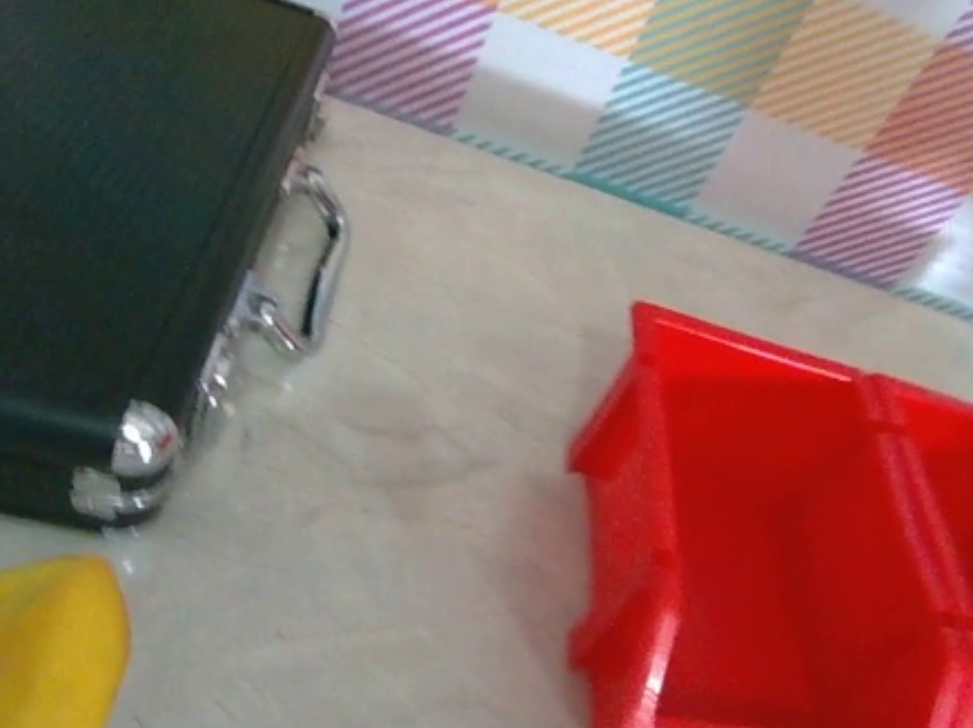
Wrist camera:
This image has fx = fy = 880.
Prompt: In this picture, how far from the camera is the red plastic bin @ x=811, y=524? Round it. Spell it out.
Response: thirty-nine centimetres

Prompt: How far forward is the case, measured from the fingertips along where the gripper points? Round it. Spell it out.
Response: twenty-seven centimetres

Prompt: Give the lateral move that would center the gripper on the red plastic bin. Round it. Spell it out.
Response: right twelve centimetres

Prompt: How far apart sideways are the gripper tips and the case, and in what direction? Round it. Spell it out.
Response: left nineteen centimetres

